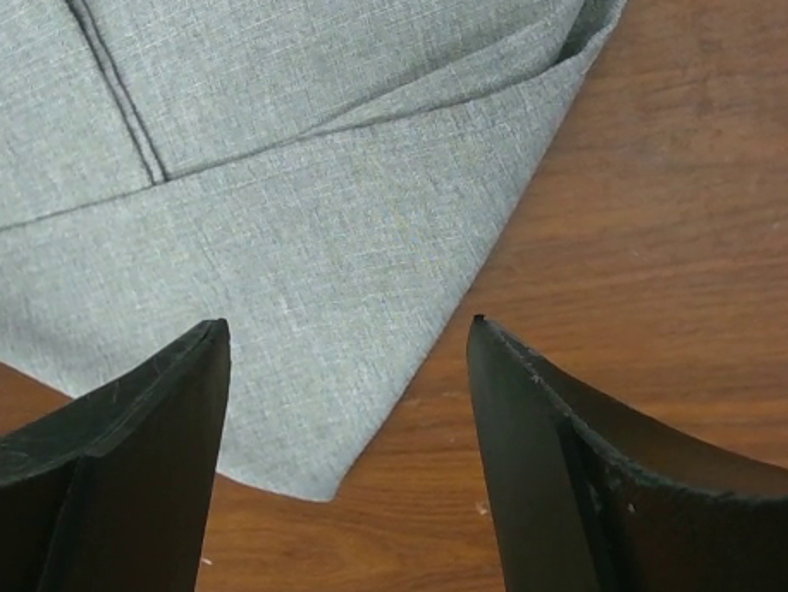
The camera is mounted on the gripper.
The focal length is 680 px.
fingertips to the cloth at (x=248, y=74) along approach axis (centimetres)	12
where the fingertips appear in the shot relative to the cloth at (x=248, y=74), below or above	below
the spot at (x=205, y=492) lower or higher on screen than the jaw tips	lower
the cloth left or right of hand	left
